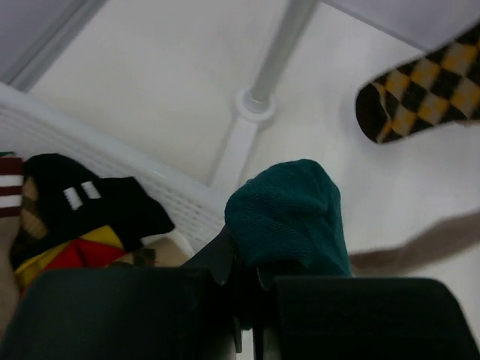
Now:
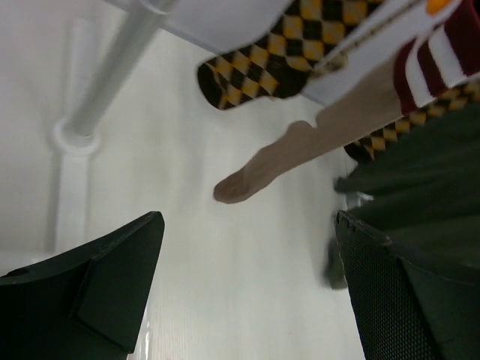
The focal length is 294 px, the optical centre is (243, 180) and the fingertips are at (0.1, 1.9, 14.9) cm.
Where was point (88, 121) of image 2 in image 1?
[264, 88]
